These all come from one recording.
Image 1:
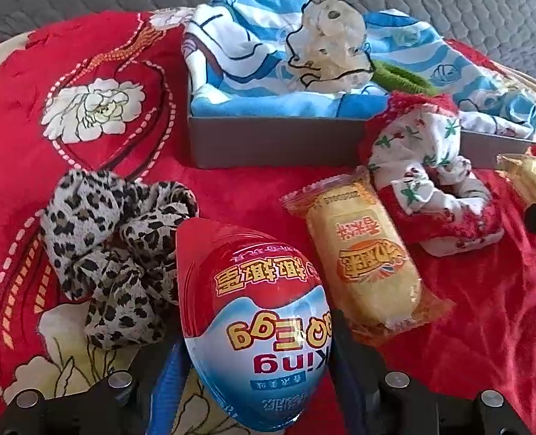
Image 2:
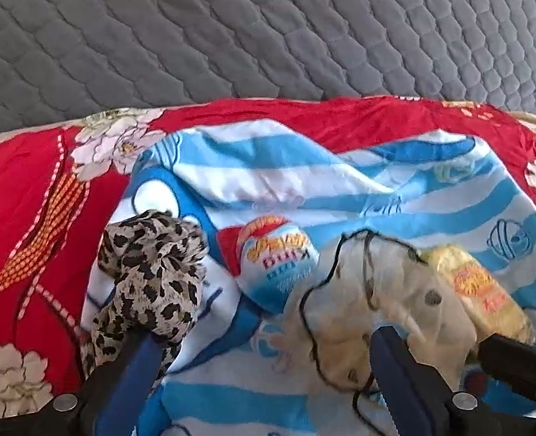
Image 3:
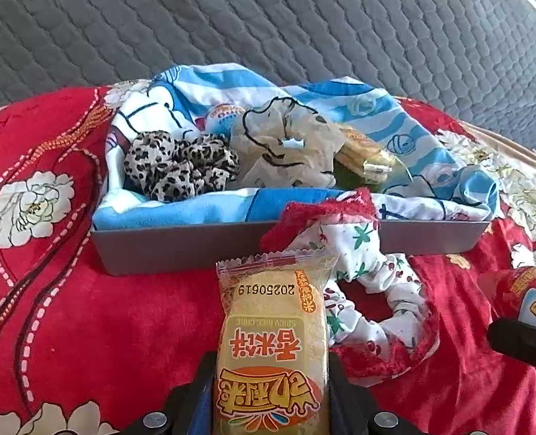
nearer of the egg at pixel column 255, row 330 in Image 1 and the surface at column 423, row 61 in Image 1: the egg at pixel column 255, row 330 in Image 1
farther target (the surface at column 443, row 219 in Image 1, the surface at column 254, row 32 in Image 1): the surface at column 254, row 32 in Image 1
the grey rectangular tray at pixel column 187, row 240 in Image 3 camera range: 17.9 cm
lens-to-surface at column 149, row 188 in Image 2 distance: 20.3 cm
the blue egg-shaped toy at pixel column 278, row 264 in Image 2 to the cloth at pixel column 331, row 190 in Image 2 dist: 8.1 cm
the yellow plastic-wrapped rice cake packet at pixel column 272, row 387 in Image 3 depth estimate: 8.7 cm
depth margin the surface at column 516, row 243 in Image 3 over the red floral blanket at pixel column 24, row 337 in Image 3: 11.5 cm
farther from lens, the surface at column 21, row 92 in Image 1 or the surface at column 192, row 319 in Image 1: the surface at column 21, row 92 in Image 1
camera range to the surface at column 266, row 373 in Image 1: 8.3 cm
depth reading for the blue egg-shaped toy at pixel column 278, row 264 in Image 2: 17.9 cm
